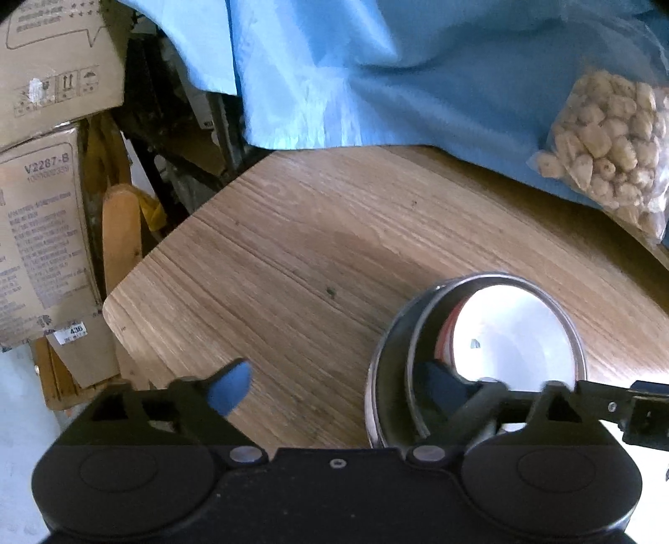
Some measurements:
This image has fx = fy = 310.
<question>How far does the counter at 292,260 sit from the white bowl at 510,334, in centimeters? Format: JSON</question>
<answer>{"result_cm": 17.5}</answer>
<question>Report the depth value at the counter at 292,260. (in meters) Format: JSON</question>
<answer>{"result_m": 0.256}</answer>
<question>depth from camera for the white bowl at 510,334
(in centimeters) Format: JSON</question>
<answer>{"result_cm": 15.8}</answer>
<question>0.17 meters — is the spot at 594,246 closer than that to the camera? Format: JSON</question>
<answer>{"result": false}</answer>
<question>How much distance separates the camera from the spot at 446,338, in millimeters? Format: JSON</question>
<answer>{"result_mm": 150}</answer>
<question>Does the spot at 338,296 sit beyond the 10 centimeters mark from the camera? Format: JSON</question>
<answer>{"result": true}</answer>
